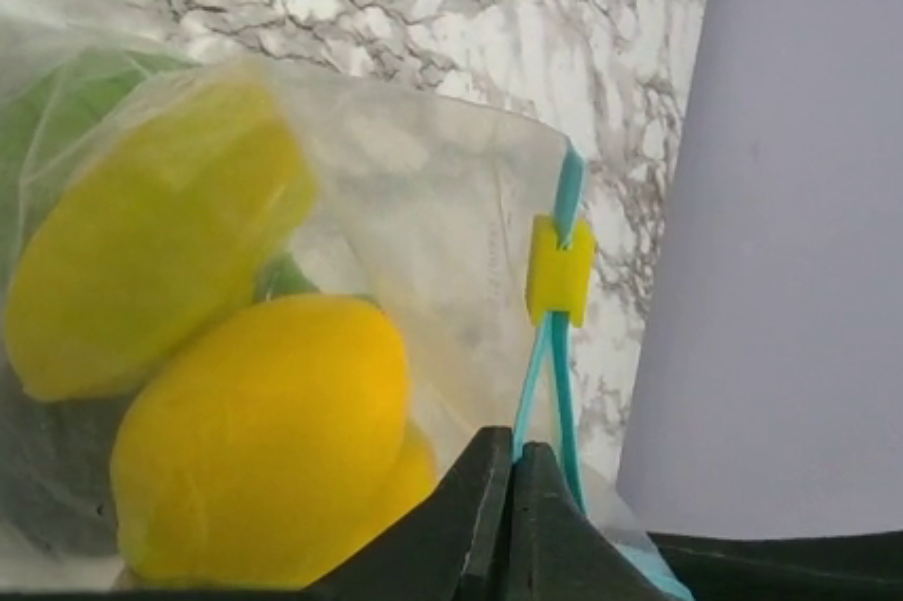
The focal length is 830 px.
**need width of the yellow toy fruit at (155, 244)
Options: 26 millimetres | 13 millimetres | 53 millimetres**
53 millimetres

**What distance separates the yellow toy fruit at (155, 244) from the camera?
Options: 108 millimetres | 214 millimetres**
214 millimetres

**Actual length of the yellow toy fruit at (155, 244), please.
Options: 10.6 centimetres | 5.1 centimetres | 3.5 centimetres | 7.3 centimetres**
10.6 centimetres

